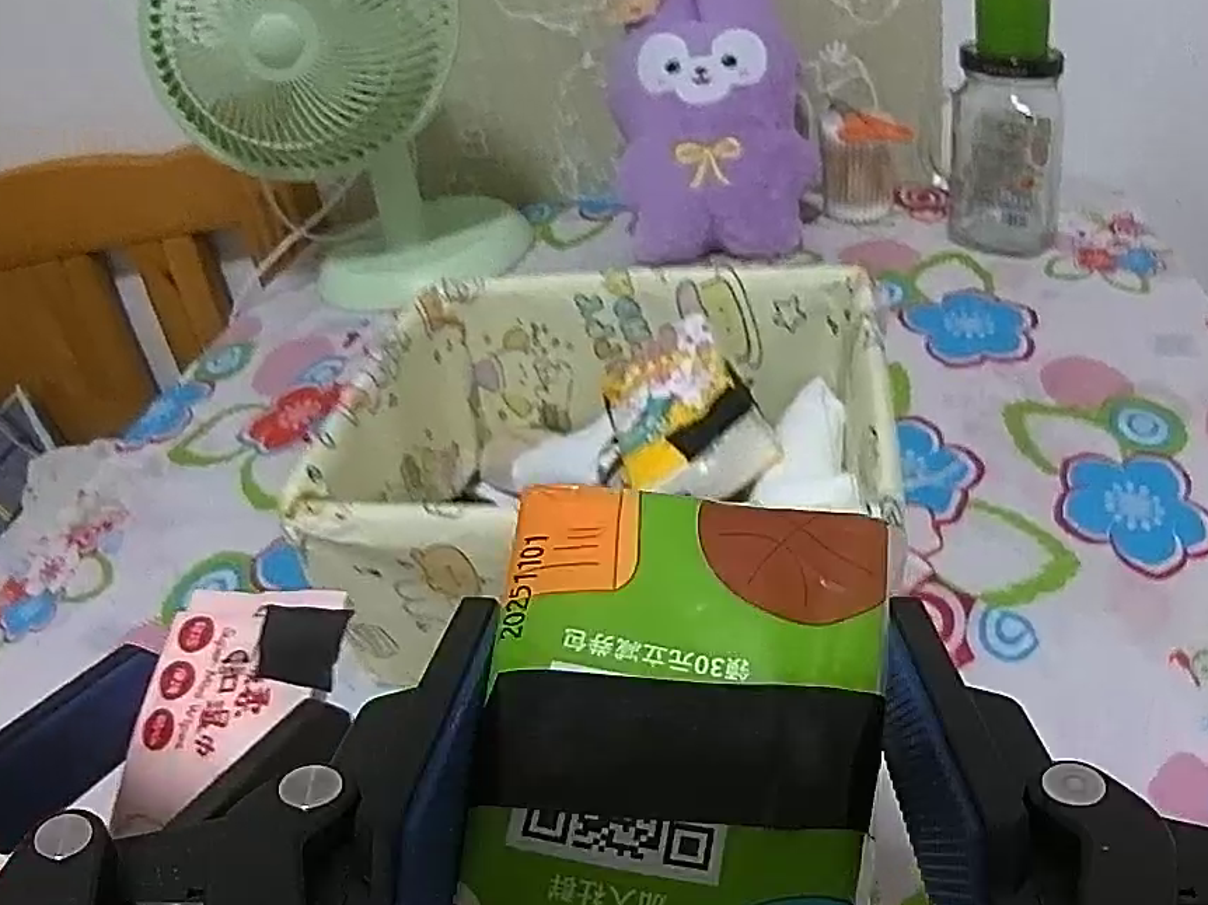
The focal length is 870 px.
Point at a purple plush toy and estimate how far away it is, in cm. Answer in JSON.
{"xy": [715, 164], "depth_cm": 56.4}
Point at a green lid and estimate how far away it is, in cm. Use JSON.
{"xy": [1012, 6], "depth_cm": 48.2}
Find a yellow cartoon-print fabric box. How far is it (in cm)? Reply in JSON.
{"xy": [513, 355], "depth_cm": 38.6}
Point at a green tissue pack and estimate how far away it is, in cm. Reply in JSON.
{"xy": [662, 879], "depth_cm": 8.3}
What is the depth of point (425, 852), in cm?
7.6
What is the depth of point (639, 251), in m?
0.600
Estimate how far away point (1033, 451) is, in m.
0.394
